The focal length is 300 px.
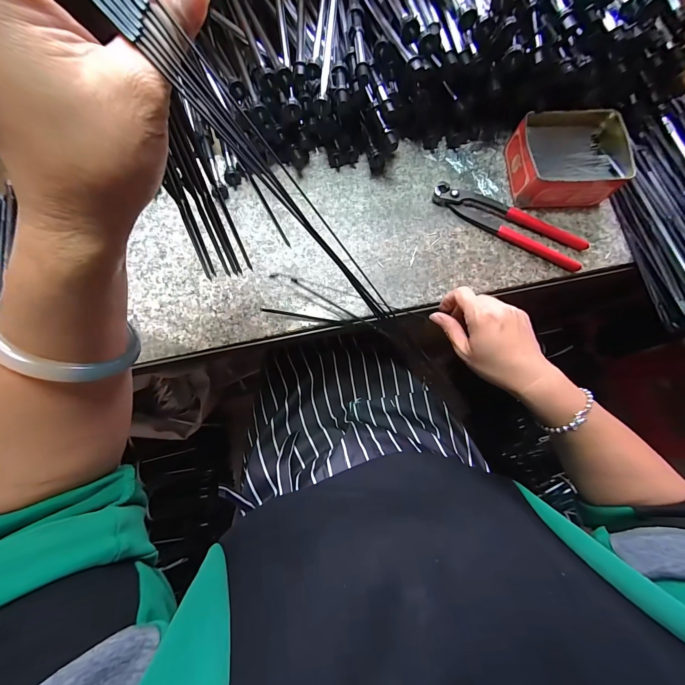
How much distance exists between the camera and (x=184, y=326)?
1.141ft

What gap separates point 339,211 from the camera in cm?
38.1

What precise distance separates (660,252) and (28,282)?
570mm

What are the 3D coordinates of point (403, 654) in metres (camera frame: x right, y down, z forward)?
(0.035, 0.181, 0.175)

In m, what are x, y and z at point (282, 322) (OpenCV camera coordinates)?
(-0.070, -0.024, 0.351)

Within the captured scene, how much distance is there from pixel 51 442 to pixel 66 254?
0.116 meters

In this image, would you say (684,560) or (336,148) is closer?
(684,560)

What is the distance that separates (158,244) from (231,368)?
550mm

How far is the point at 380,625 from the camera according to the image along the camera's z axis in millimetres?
186

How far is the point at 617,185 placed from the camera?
1.198 feet

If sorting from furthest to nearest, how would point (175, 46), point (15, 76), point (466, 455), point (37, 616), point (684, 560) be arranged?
point (466, 455) → point (684, 560) → point (37, 616) → point (175, 46) → point (15, 76)

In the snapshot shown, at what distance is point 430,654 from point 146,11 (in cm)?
34.0

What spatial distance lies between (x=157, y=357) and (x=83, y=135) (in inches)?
10.82

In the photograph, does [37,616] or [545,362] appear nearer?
[37,616]

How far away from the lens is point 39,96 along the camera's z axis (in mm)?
101

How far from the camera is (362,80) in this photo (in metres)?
0.312

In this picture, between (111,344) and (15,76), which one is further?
(111,344)

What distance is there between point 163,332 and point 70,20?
285 mm

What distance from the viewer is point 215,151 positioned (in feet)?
1.304

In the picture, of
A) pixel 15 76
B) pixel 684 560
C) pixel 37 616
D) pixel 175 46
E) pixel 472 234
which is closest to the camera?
pixel 15 76

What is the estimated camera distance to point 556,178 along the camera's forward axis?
34.7cm

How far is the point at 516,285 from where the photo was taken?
0.365 m

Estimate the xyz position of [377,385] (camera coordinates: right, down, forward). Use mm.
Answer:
(60, 73, 512)
